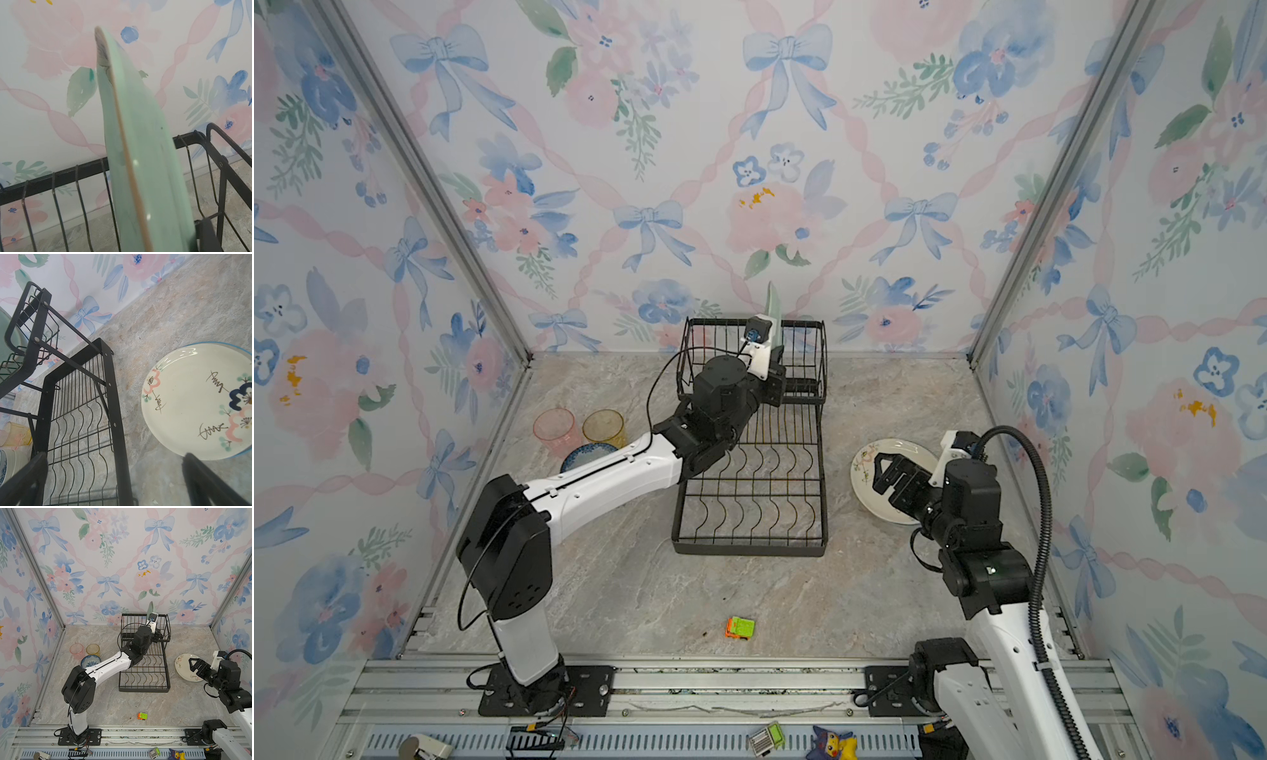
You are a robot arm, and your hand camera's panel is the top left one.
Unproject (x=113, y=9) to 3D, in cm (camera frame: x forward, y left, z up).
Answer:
(35.9, 1.8, 17.6)

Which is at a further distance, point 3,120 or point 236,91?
point 236,91

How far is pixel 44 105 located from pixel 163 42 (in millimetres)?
230

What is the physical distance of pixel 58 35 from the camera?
36.5 centimetres

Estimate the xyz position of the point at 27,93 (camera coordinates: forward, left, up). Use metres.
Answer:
(0.398, 0.150, 0.052)

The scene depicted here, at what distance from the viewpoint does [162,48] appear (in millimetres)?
402

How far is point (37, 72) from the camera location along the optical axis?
1.269ft

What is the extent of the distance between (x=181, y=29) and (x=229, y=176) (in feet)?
0.923

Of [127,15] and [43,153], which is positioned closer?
[127,15]

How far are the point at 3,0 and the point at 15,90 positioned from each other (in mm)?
121

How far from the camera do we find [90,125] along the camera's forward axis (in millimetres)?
448

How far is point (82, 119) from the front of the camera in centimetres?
43.9

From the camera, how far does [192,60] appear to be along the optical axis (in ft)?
1.390

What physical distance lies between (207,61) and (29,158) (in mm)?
379

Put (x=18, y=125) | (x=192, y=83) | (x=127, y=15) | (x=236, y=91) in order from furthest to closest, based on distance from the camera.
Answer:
(x=236, y=91) > (x=192, y=83) > (x=18, y=125) > (x=127, y=15)

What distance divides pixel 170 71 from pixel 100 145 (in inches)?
7.78

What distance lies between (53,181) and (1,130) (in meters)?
0.215

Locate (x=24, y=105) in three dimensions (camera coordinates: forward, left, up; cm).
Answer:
(40.7, 15.6, 3.4)

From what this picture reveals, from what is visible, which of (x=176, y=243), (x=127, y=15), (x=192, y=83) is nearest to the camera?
(x=176, y=243)

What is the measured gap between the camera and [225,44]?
1.377 feet

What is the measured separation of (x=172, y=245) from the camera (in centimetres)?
7.1

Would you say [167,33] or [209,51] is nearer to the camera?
[167,33]

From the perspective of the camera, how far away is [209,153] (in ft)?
0.803
